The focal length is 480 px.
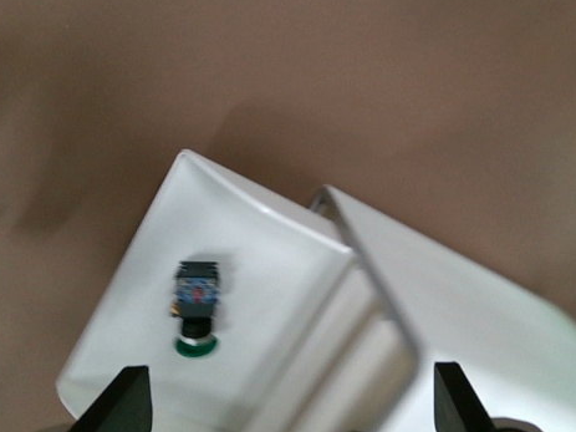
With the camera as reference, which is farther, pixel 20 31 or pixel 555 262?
pixel 555 262

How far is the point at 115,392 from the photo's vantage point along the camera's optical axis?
134 millimetres

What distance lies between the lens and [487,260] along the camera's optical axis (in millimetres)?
570

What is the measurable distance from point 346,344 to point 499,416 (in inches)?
4.54

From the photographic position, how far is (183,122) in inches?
18.24

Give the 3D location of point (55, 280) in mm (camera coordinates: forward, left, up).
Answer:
(513, 237, -66)

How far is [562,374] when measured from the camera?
0.352m

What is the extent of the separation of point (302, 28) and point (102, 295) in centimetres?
34.4

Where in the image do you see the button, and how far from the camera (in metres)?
(198,308), 0.457 metres

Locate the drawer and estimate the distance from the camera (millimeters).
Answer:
(128, 325), 491 millimeters

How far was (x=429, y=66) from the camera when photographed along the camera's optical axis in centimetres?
46.4

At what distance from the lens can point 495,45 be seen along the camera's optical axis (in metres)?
0.462

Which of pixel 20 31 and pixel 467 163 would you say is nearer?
pixel 20 31

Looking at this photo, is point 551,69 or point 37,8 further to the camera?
point 551,69

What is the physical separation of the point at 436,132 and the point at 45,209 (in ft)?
1.307

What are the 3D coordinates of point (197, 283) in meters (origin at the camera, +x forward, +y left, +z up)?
(0.451, 0.082, -0.061)

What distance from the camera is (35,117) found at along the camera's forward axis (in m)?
0.446

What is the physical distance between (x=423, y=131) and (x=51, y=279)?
1.355 ft

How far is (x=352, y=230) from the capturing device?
1.287 ft
